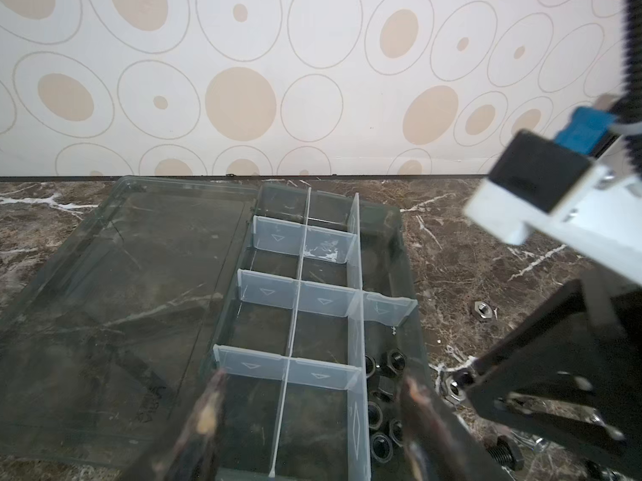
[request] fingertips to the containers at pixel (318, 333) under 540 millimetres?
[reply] Yes.
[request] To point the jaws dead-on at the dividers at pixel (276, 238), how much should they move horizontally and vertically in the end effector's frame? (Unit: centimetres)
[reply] left: 4.5, then down: 8.7
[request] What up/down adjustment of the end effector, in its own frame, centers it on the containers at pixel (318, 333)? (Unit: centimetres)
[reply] down: 15.3
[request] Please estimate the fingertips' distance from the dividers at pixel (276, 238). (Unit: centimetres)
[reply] 26.7
